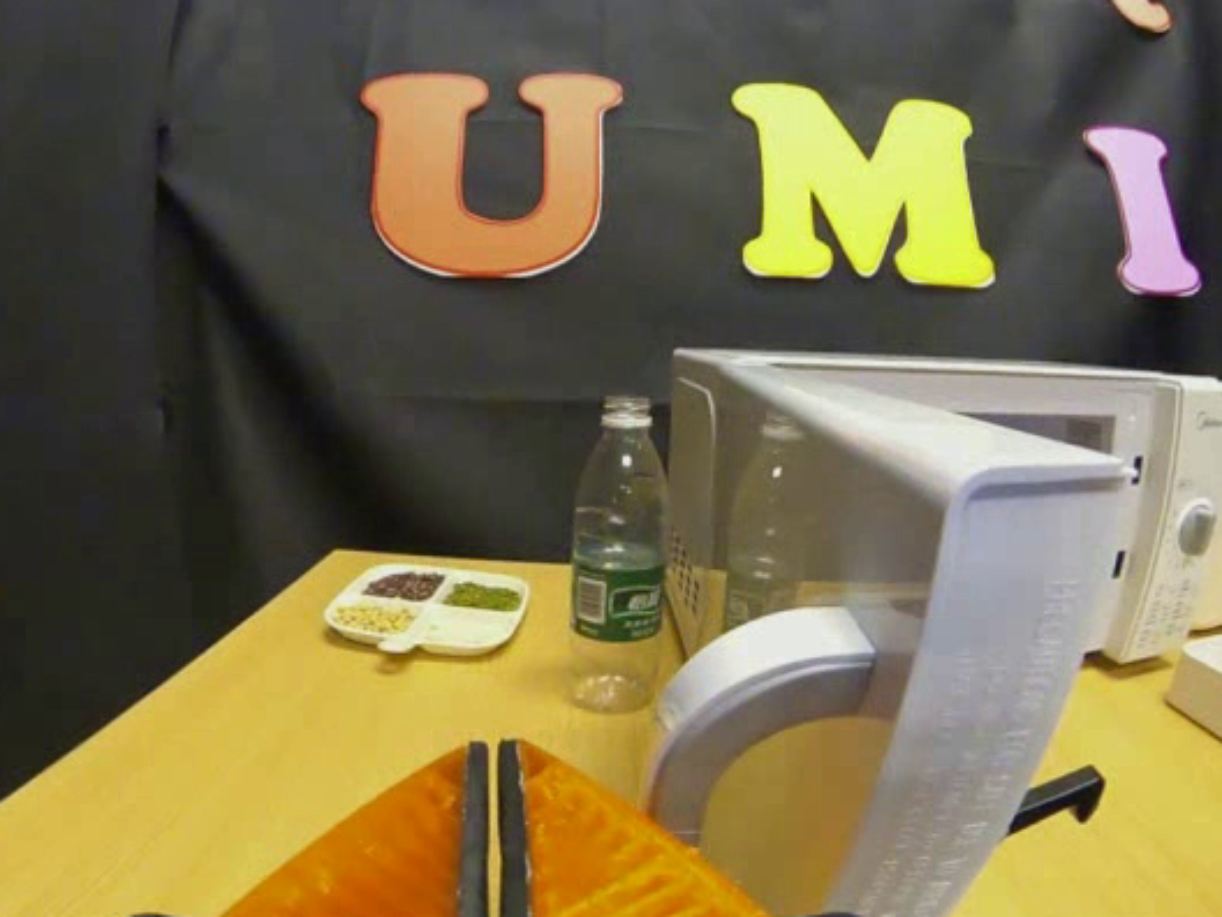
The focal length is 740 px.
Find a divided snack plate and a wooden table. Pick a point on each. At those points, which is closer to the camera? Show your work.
Divided snack plate: pixel (420, 591), depth ≈ 60.4 cm
Wooden table: pixel (200, 763), depth ≈ 34.4 cm
Depths: 34.4 < 60.4
Closer: wooden table
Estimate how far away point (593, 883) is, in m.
0.089
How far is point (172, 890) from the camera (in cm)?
23.3
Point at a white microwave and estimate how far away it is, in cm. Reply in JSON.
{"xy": [1139, 448], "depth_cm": 36.5}
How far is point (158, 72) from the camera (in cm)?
73.0
